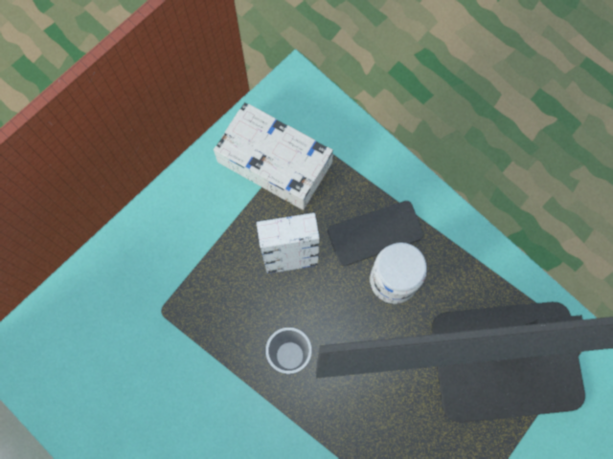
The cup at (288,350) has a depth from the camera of 120.8 cm.
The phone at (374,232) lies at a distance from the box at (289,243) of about 22.7 cm.
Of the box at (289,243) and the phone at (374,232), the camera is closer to the box.
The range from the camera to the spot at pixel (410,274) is 112.9 cm.
